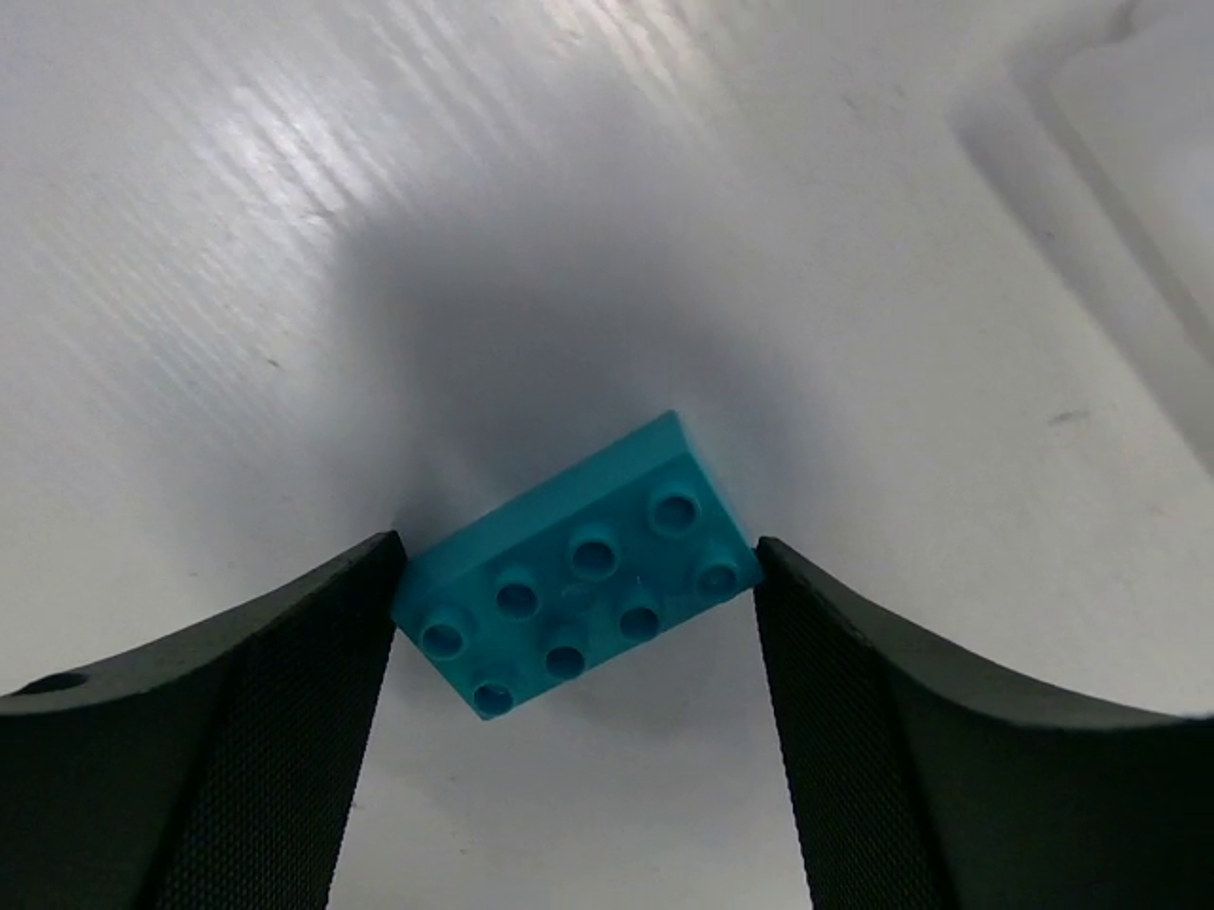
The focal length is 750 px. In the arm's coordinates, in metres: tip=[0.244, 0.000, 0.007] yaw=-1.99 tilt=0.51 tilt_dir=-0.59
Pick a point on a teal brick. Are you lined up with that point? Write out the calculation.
Teal brick: pixel (579, 588)
Where the gripper would land: (574, 547)
Gap right in the picture ≈ 0.000 m
Gap up in the picture ≈ 0.002 m
Picture right, in the arm's axes = (cos(yaw), sin(yaw)) = (cos(-1.99), sin(-1.99)) = (-0.407, -0.913)
Picture up, in the arm's axes = (-sin(yaw), cos(yaw)) = (0.913, -0.407)
Move = gap right × picture right + gap up × picture up = 0.000 × (-0.407, -0.913) + 0.002 × (0.913, -0.407) = (0.002, -0.001) m
Target = tip + move = (0.244, 0.000) + (0.002, -0.001) = (0.246, -0.001) m
Length of the move = √(0.002² + (-0.001)²) = 0.002 m
Lined up (within 0.02 m)? 0.002 < 0.02, so yes
